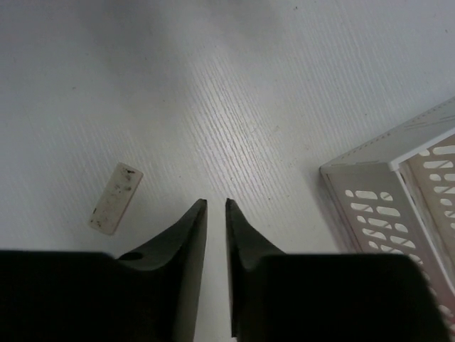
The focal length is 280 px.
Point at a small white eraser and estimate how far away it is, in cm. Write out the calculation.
Pixel: (124, 182)
Edge pixels: (99, 230), (130, 167)
Span in pixels = √((130 − 99)² + (230 − 167)²) = 70 px
Physical span ≈ 5.7 cm
Depth = focal length × physical span / span in pixels = 280 × 5.7 / 70 = 22.8 cm
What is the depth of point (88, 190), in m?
0.22
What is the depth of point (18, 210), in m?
0.21
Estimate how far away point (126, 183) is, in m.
0.22
